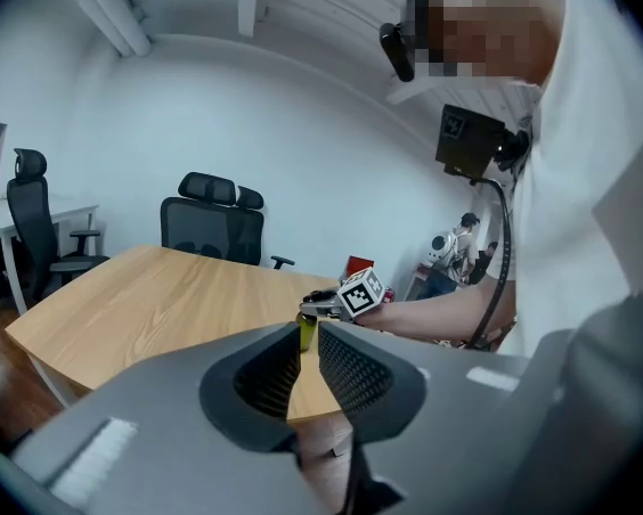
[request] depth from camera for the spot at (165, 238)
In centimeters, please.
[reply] roughly 70.2cm
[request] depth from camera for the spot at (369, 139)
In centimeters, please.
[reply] roughly 131.1cm
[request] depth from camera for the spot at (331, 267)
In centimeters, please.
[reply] roughly 163.1cm
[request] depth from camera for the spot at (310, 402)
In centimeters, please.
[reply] roughly 27.0cm
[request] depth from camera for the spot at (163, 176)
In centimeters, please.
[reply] roughly 88.9cm
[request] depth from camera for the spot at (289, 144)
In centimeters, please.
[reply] roughly 112.9cm
